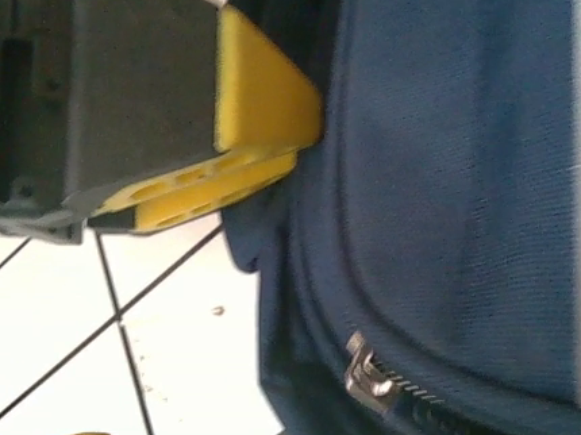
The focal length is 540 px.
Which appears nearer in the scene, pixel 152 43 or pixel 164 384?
pixel 152 43

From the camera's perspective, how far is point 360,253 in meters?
0.103

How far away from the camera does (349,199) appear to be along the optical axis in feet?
0.362

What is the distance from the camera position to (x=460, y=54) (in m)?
0.103

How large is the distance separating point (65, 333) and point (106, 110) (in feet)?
0.629

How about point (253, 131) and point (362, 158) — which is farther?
point (253, 131)

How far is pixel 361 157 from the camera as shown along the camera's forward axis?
0.365 feet

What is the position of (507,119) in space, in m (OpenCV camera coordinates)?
(0.037, -0.017, 0.090)

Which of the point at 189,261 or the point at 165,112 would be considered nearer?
the point at 165,112

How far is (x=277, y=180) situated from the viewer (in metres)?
0.179

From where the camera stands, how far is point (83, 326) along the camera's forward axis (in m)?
0.272

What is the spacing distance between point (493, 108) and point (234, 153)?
0.062 m

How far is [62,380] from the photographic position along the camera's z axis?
0.864ft

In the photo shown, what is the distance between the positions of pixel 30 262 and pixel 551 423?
0.317 metres

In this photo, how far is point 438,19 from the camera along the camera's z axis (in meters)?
0.109

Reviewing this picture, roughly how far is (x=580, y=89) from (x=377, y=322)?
0.164 ft

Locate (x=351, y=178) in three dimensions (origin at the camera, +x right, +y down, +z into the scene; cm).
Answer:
(1.3, -0.8, 11.1)

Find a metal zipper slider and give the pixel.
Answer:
(366, 370)
